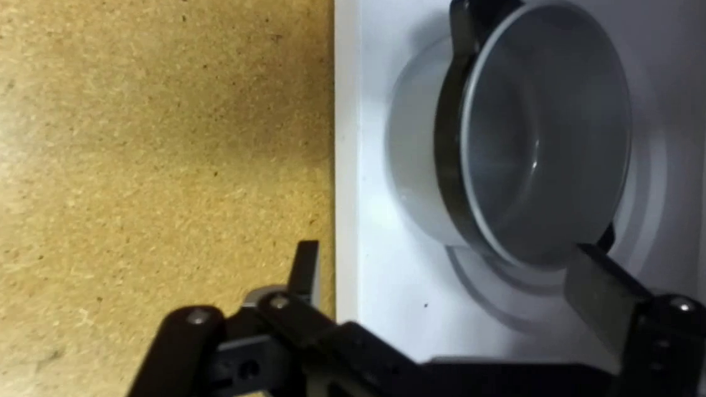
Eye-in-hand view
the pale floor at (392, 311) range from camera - 27.0 cm
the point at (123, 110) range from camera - 24.1 cm
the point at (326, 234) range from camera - 29.9 cm
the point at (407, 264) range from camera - 27.3 cm
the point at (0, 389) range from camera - 22.8 cm
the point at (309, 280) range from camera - 12.8 cm
